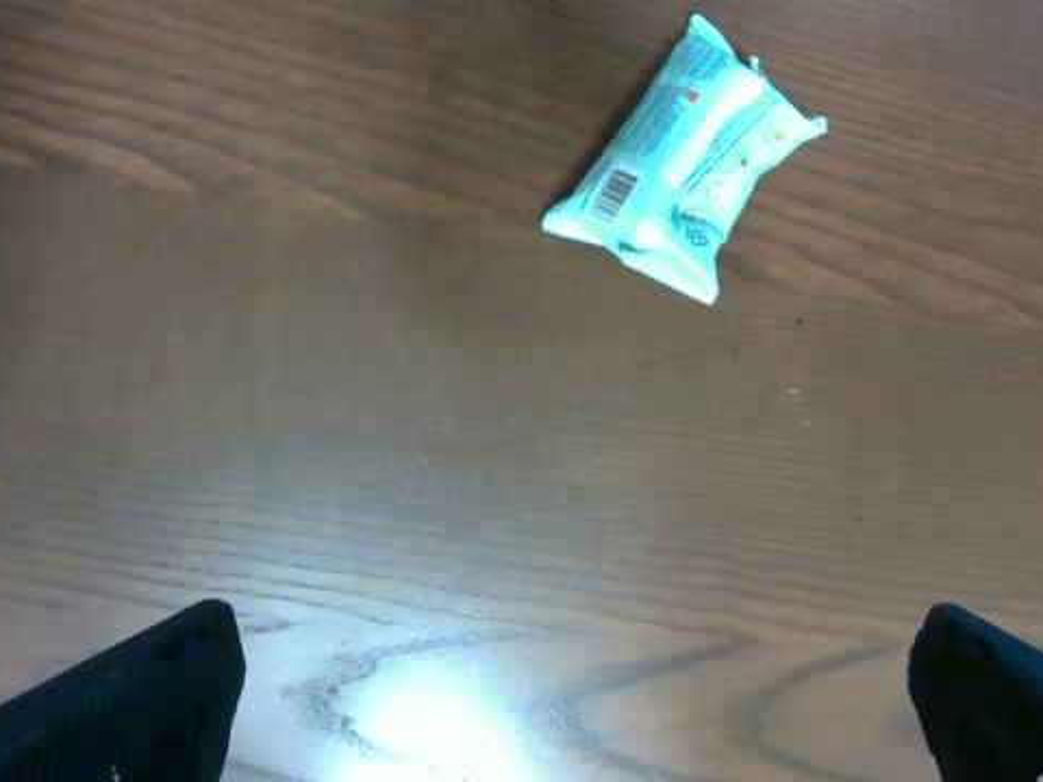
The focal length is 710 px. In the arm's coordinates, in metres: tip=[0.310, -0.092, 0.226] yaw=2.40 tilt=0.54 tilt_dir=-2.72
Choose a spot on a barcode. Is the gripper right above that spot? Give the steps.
Barcode: pixel (622, 181)
Where the gripper would land: (450, 480)
Offset right in the picture ≈ 0.069 m
Offset up in the picture ≈ 0.132 m
Picture right, in the arm's axes = (cos(yaw), sin(yaw)) = (cos(2.40), sin(2.40)) = (-0.737, 0.675)
Picture up, in the arm's axes = (-sin(yaw), cos(yaw)) = (-0.675, -0.737)
Move = offset right × picture right + offset up × picture up = 0.069 × (-0.737, 0.675) + 0.132 × (-0.675, -0.737) = (-0.140, -0.051) m
Goal = tip + move = (0.310, -0.092) + (-0.140, -0.051) = (0.170, -0.143) m
Length of the move = √((-0.140)² + (-0.051)²) = 0.149 m
Lined up (within 0.02 m)? 0.149 ≥ 0.02, so no
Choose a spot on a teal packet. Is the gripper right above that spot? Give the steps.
Teal packet: pixel (713, 129)
Where the gripper would land: (450, 480)
Offset right in the picture ≈ 0.112 m
Offset up in the picture ≈ 0.161 m
Picture right, in the arm's axes = (cos(yaw), sin(yaw)) = (cos(2.40), sin(2.40)) = (-0.737, 0.675)
Picture up, in the arm's axes = (-sin(yaw), cos(yaw)) = (-0.675, -0.737)
Move = offset right × picture right + offset up × picture up = 0.112 × (-0.737, 0.675) + 0.161 × (-0.675, -0.737) = (-0.191, -0.043) m
Goal = tip + move = (0.310, -0.092) + (-0.191, -0.043) = (0.119, -0.135) m
Length of the move = √((-0.191)² + (-0.043)²) = 0.196 m
Lined up (within 0.02 m)? 0.196 ≥ 0.02, so no
